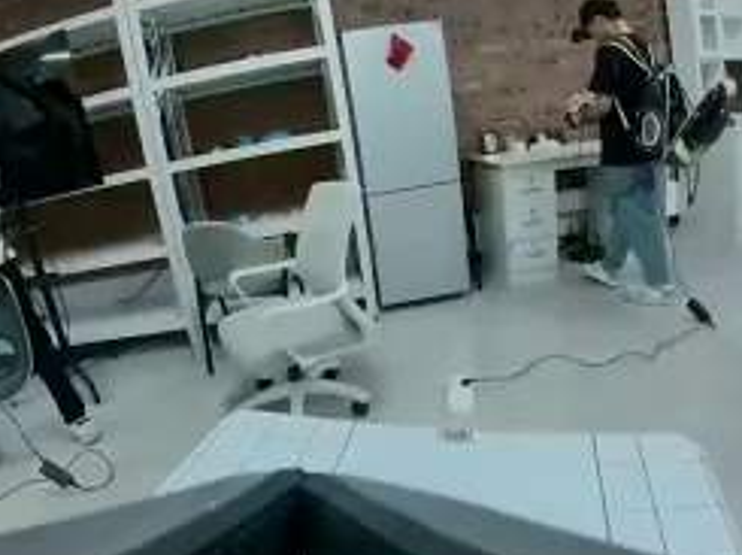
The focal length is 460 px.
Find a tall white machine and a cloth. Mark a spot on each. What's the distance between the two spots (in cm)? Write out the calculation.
Tall white machine: at (401, 113), depth ~ 221.4 cm
Cloth: at (628, 186), depth ~ 193.3 cm
Gap in the image plane ~ 114.3 cm
Depth gap = 221.4 - 193.3 = 28.1 cm
Distance = sqrt(gap in the image plane**2 + depth gap**2) = sqrt(114.3**2 + 28.1**2) = 117.7 cm
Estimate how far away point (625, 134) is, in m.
1.825
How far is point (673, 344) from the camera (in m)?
1.609
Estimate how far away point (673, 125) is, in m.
1.687
